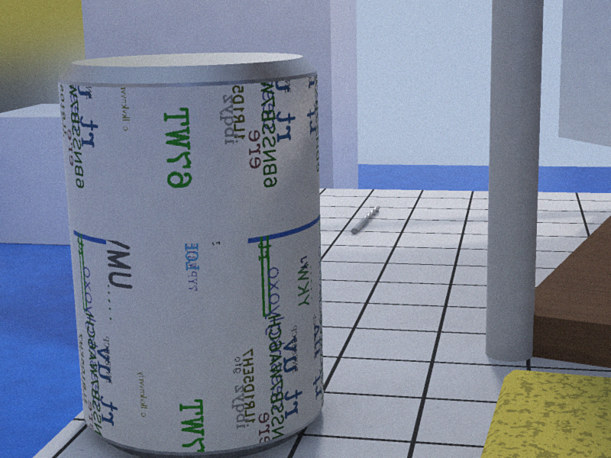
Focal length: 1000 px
Question: Depth reading at point (223, 53), in centimeters?
Answer: 31.2 centimeters.

Question: What's the depth of point (24, 195) in this frame, in centimeters?
Answer: 335.8 centimeters.

Question: Can you measure point (607, 237) to point (586, 386), in centimeters?
Answer: 24.4 centimeters.

Question: is point (71, 349) more distant from the lens than the can at (195, 249)
Answer: Yes.

